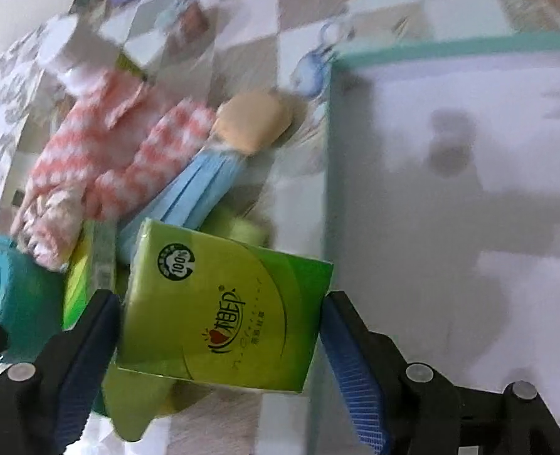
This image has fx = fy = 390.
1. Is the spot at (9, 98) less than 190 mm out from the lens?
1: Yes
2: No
2
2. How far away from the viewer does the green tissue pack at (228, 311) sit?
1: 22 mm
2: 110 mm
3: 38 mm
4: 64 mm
2
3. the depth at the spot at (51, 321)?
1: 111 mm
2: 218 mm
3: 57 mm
2
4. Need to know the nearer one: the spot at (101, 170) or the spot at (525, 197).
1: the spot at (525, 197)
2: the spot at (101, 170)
1
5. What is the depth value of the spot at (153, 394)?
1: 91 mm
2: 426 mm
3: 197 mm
3
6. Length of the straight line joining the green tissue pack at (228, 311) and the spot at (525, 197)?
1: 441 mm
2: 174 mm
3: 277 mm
2
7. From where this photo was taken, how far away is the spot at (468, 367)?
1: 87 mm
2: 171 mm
2
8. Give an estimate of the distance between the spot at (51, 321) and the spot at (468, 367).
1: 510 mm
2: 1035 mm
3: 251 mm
3
